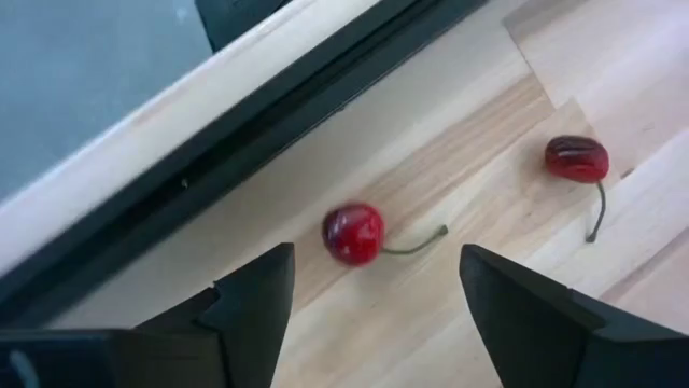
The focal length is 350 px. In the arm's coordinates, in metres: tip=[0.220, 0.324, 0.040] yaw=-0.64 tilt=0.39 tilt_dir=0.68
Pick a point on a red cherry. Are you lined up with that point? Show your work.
Red cherry: pixel (353, 234)
Going straight down, the gripper lands at: (370, 251)
Offset right in the image ≈ -0.006 m
Offset up in the image ≈ 0.007 m
Image right, in the arm's axes = (cos(yaw), sin(yaw)) = (cos(-0.64), sin(-0.64)) = (0.802, -0.597)
Image up, in the arm's axes = (-sin(yaw), cos(yaw)) = (0.597, 0.802)
Move = offset right * image right + offset up * image up = -0.006 * (0.802, -0.597) + 0.007 * (0.597, 0.802) = (-0.001, 0.009) m
Goal = tip + move = (0.220, 0.324) + (-0.001, 0.009) = (0.219, 0.333) m
Length of the move = sqrt((-0.001)^2 + 0.009^2) = 0.009 m
Lined up (within 0.02 m)? 0.009 < 0.02, so yes
